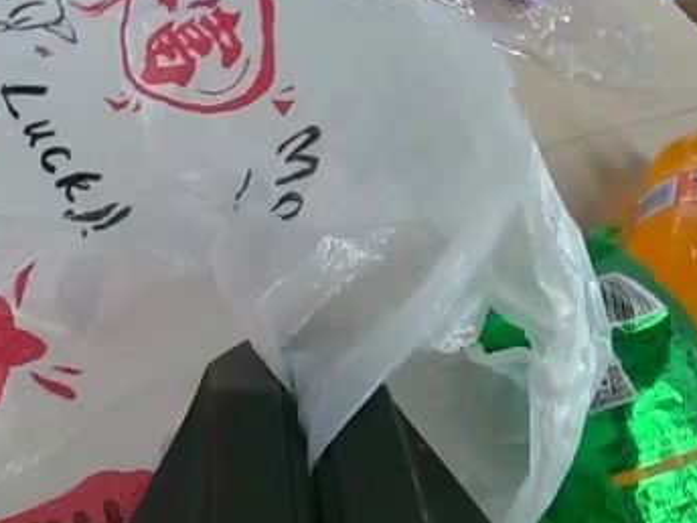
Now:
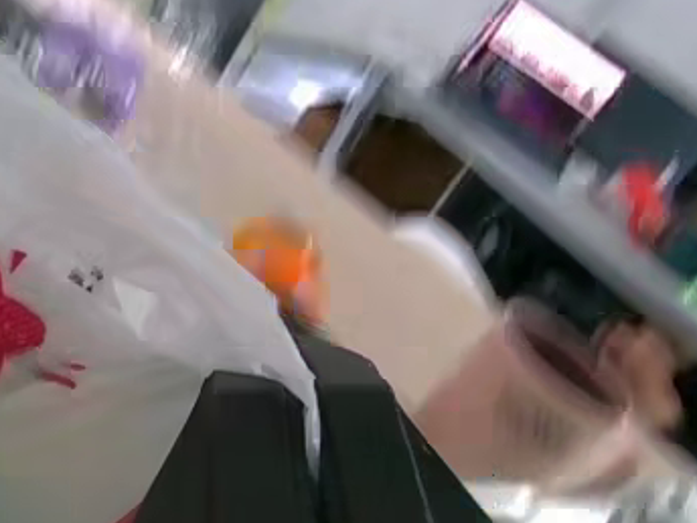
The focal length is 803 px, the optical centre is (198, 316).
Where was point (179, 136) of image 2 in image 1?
[591, 23]
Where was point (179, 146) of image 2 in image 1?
[590, 36]
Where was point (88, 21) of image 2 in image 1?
out of view
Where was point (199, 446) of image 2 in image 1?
on the gripper
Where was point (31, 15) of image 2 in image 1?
out of view
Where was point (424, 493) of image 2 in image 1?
on the gripper
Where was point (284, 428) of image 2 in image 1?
on the gripper
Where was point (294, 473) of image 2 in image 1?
on the gripper
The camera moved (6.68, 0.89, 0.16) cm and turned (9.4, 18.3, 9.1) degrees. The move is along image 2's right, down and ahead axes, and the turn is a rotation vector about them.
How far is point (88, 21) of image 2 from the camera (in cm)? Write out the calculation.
Same point in image 1: out of view, so can't triangulate
Depth ≈ 56.5 cm
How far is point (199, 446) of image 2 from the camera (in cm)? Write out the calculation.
Same point in image 1: it moves with the camera, so can't triangulate
Depth ≈ 7.3 cm
